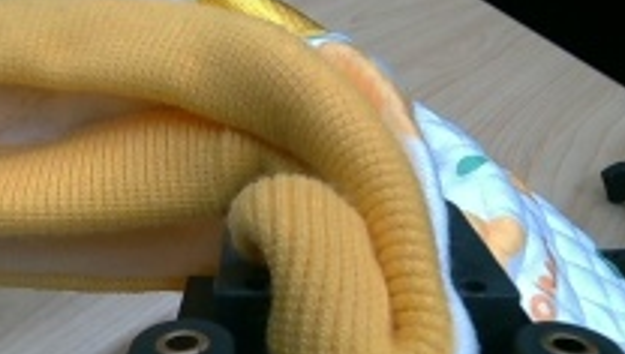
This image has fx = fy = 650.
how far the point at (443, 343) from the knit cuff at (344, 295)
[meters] roughly 0.012 m
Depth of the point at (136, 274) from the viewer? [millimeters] roughly 110 mm
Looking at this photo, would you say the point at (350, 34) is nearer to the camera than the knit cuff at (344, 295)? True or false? false
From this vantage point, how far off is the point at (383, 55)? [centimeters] roughly 44.4 cm
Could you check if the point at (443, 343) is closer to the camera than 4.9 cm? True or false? false
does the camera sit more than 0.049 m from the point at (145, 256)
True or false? true
